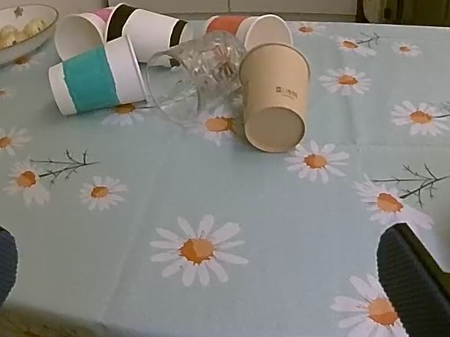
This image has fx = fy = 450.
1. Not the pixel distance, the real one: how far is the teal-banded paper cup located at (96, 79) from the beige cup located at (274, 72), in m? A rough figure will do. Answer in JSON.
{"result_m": 0.17}
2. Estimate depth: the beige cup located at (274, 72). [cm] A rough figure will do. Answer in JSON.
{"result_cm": 39}
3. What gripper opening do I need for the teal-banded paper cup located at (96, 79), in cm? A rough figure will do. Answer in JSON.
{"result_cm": 6}
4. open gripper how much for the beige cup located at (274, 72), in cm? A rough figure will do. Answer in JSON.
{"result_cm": 5}
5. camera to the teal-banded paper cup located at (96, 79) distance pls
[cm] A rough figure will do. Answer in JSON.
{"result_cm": 44}
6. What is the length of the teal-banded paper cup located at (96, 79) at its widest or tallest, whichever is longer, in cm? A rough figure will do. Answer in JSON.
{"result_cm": 9}
